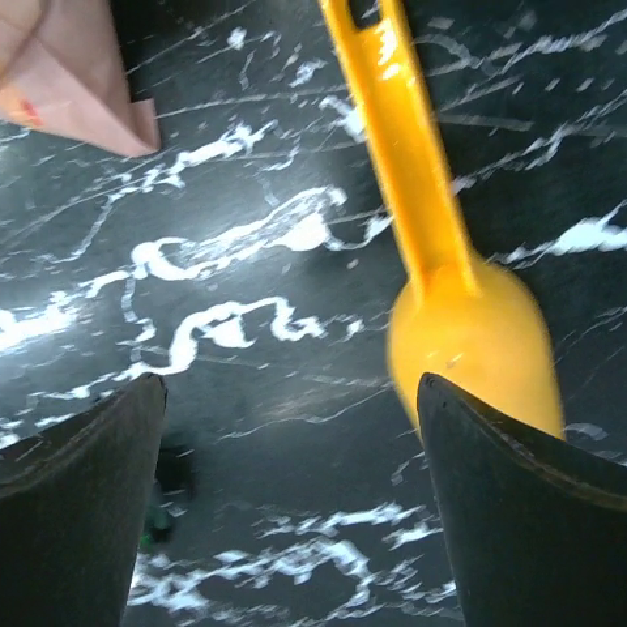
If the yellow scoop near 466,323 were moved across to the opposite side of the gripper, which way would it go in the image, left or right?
Left.
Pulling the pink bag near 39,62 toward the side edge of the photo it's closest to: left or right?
Left.
